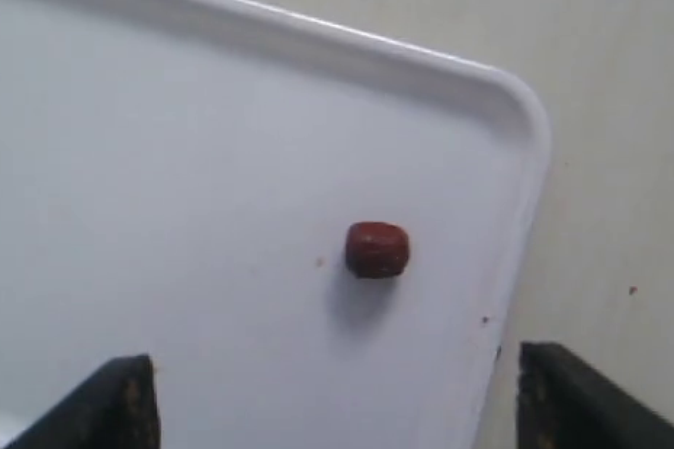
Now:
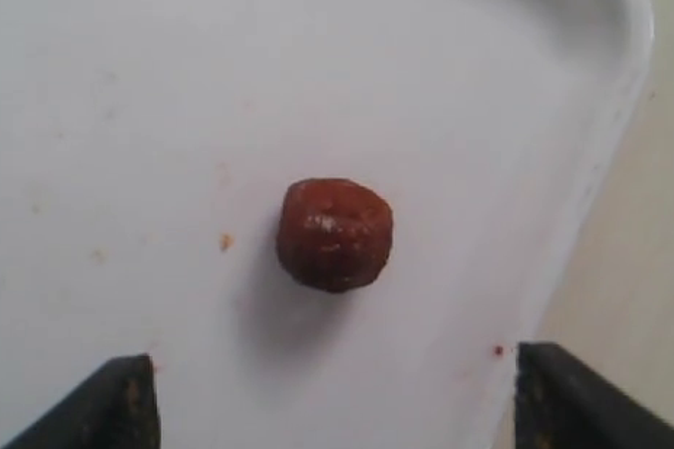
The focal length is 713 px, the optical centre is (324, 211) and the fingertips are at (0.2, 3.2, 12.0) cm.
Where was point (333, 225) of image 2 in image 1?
[372, 239]
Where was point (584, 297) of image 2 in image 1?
[542, 288]
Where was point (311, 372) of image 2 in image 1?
[371, 338]
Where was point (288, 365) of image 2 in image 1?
[358, 333]
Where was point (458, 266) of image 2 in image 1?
[455, 270]
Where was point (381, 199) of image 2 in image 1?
[402, 230]
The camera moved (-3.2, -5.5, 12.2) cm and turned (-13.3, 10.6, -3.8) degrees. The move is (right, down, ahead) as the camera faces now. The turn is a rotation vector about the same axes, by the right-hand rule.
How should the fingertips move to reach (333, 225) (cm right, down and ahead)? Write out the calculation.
In image 1: (372, 239)
Lens distortion: small
With the camera's turn undone = (372, 239) rotated by (13.3, -10.6, 3.8) degrees = (242, 70)
Shift in y = 70 - 225 = -155 px
Pixels from centre = 70 - 211 = -141 px
Depth = (focal length · move down - pixels from centre · move ahead) / shift = (713 · (-5.5) - (-141) · 12.2) / (-155) = (-3921.5 - (-1720.2)) / (-155) = -2201.3 / (-155) = 14.2 cm
Right of the camera = (x - centre x) · depth / focal length = (333 - 324) · 14.2 / 713 = 0.2 cm
Down from the camera = (y - centre y) · depth / focal length = (225 - 211) · 14.2 / 713 = 0.3 cm
From the fingertips = (right, down, depth) - fingertips = (0.2, 0.3, 14.2) - (0.2, 3.2, 12.0) = (0.0, -2.9, 2.2) cm
Would the fingertips close on that exact spot? no
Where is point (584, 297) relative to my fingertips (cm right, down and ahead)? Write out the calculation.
In image 1: (542, 288)
Lens distortion: small
With the camera's turn undone = (542, 288) rotated by (13.3, -10.6, 3.8) degrees = (404, 131)
Shift in x = 404 - 584 = -180 px
Pixels from centre = 404 - 324 = 80 px
Depth = (focal length · move right - pixels from centre · move ahead) / shift = (713 · (-3.2) - 80 · 12.2) / (-180) = (-2281.6 - 976) / (-180) = -3257.6 / (-180) = 18.1 cm
Right of the camera = (x - centre x) · depth / focal length = (584 - 324) · 18.1 / 713 = 6.6 cm
Down from the camera = (y - centre y) · depth / focal length = (297 - 211) · 18.1 / 713 = 2.2 cm
From the fingertips = (right, down, depth) - fingertips = (6.6, 2.2, 18.1) - (0.2, 3.2, 12.0) = (6.4, -1.0, 6.1) cm
Would the fingertips close on that exact spot? no
